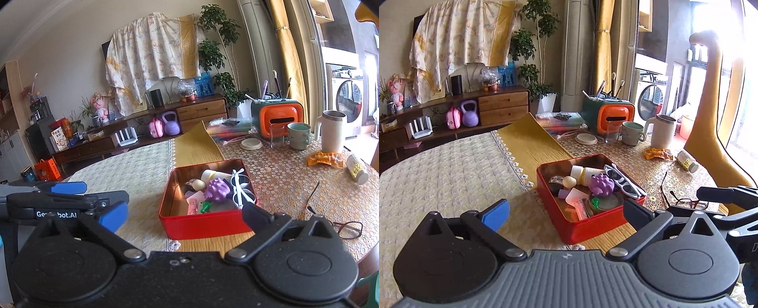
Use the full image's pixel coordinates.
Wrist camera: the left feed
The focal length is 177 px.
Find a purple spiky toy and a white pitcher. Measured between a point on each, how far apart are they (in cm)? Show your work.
Purple spiky toy: at (218, 187), depth ≈ 33.2 cm
White pitcher: at (331, 132), depth ≈ 38.7 cm
Gap across the image ≈ 39.6 cm
Depth gap = 38.7 - 33.2 = 5.5 cm
Distance = √(gap across the image² + depth gap²) = √(39.6² + 5.5²) = 40.0 cm
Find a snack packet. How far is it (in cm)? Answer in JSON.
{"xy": [324, 159], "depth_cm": 39.3}
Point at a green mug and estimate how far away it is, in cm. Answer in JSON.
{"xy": [300, 136], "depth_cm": 47.8}
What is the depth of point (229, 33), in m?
1.426
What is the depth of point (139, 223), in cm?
39.0
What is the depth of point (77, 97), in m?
2.043
